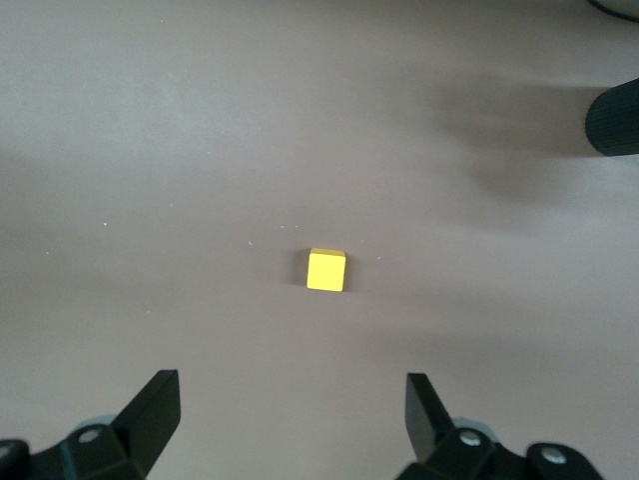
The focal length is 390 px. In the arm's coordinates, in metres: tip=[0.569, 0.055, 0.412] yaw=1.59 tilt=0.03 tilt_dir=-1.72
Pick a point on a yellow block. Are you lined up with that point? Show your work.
Yellow block: pixel (325, 271)
Where the gripper would land: (318, 254)
Gap right in the image ≈ 0.011 m
Gap up in the image ≈ -0.023 m
Image right, in the arm's axes = (cos(yaw), sin(yaw)) = (cos(1.59), sin(1.59)) = (-0.019, 1.000)
Image up, in the arm's axes = (-sin(yaw), cos(yaw)) = (-1.000, -0.019)
Move = gap right × image right + gap up × image up = 0.011 × (-0.019, 1.000) + (-0.023) × (-1.000, -0.019) = (0.023, 0.011) m
Target = tip + move = (0.569, 0.055) + (0.023, 0.011) = (0.592, 0.066) m
Distance to move = √(0.023² + 0.011²) = 0.025 m
Lined up (within 0.02 m)? 0.025 ≥ 0.02, so no
